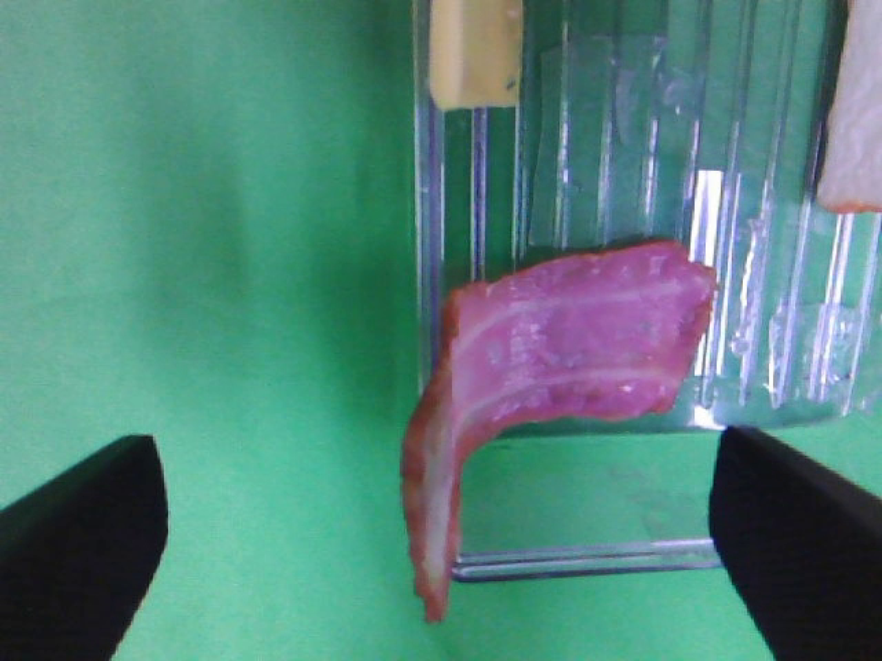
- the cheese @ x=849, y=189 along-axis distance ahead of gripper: 5.9 centimetres
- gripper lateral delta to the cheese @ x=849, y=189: Right by 9.8 centimetres
